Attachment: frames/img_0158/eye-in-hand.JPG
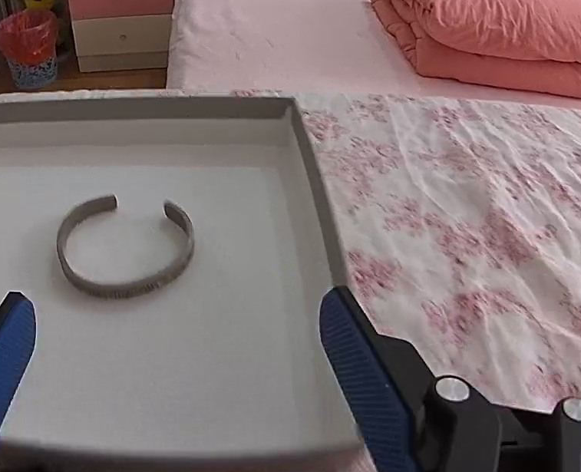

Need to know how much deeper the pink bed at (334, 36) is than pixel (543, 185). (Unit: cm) 86.9cm
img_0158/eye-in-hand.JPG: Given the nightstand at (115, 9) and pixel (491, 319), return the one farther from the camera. The nightstand at (115, 9)
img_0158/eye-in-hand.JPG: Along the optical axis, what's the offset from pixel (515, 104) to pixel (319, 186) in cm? -15.1cm
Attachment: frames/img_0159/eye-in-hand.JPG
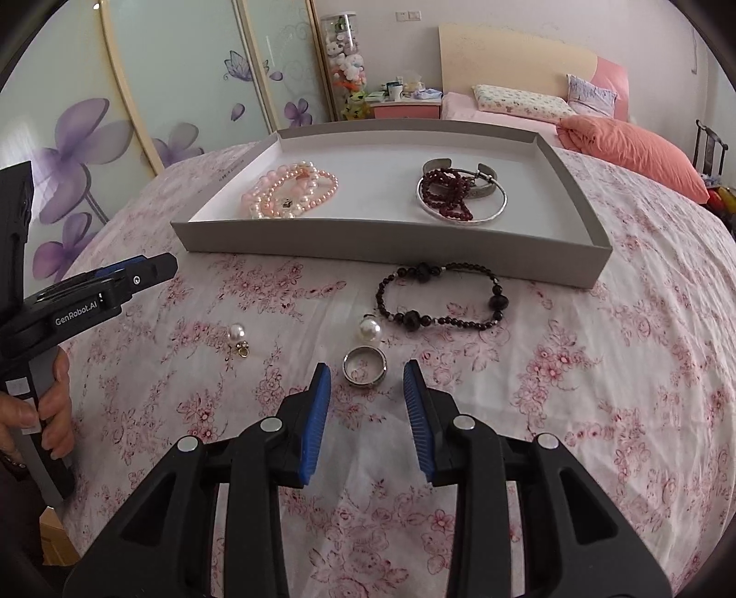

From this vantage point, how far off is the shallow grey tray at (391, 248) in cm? 16.0cm
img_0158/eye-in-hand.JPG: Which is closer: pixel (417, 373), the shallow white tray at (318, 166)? Pixel (417, 373)
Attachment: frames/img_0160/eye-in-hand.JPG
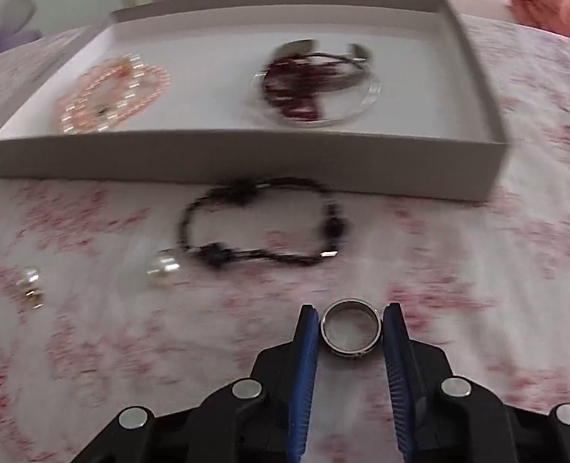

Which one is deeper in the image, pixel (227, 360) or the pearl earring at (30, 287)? The pearl earring at (30, 287)
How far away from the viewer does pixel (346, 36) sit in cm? 26.8cm
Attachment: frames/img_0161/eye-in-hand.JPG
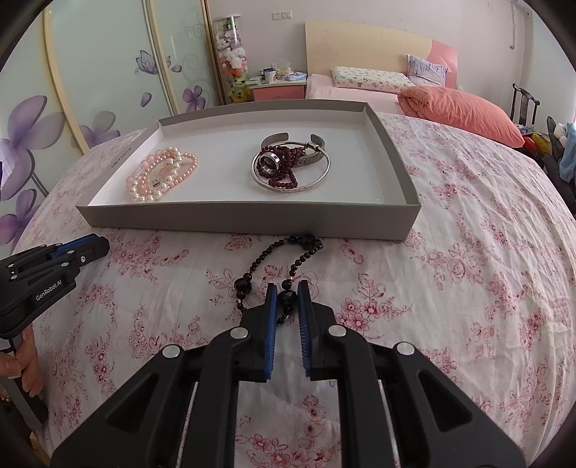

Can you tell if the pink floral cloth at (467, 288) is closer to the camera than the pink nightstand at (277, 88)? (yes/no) Yes
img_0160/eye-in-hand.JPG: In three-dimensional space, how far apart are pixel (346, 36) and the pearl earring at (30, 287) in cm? 27.3cm
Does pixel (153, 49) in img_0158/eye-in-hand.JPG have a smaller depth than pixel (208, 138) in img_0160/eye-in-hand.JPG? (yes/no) No
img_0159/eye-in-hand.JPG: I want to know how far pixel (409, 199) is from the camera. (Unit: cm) 21.6cm
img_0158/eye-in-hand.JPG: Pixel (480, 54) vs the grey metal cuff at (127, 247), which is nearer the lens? The grey metal cuff at (127, 247)
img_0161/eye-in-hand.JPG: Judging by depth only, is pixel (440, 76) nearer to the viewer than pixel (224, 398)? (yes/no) No
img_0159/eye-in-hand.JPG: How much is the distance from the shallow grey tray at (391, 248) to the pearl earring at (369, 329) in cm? 5.1cm
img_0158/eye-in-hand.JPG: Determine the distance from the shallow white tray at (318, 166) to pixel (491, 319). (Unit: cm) 11.5cm
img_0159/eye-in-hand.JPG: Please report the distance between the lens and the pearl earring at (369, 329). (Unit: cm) 13.6cm
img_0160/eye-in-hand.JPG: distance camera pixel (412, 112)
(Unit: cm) 19.8cm
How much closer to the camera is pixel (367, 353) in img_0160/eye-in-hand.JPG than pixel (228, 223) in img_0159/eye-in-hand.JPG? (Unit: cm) 5.5cm
